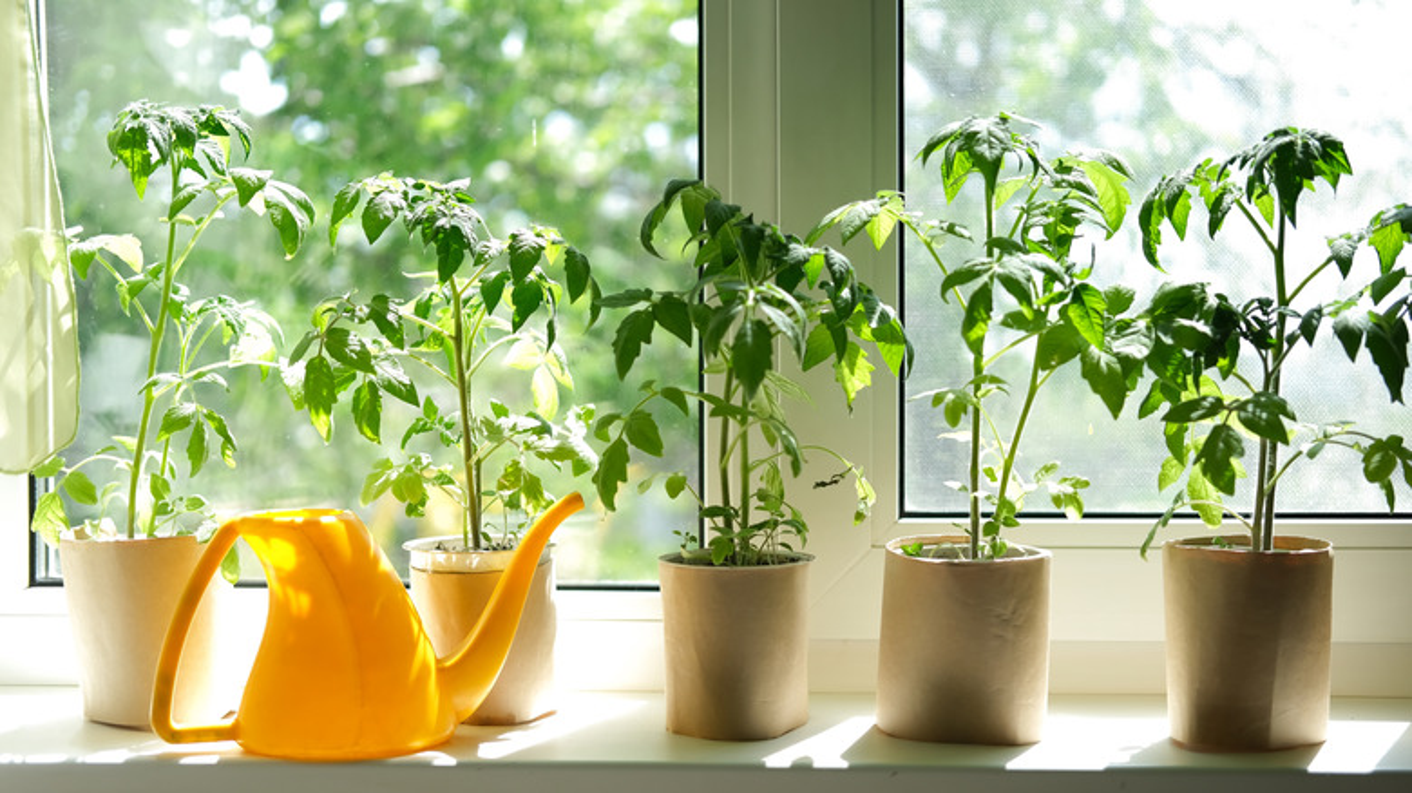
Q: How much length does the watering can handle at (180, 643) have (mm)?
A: close to 134 millimetres
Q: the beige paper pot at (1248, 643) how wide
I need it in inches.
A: It measures about 3.9 inches.
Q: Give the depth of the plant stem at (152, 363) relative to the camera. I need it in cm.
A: It's roughly 125.5 centimetres from the lens.
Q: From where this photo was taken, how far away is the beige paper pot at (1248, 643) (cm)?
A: Maybe 116.5 centimetres.
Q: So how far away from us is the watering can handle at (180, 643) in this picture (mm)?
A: It's 1155 millimetres away.
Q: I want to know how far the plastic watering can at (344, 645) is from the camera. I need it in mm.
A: Maybe 1162 millimetres.
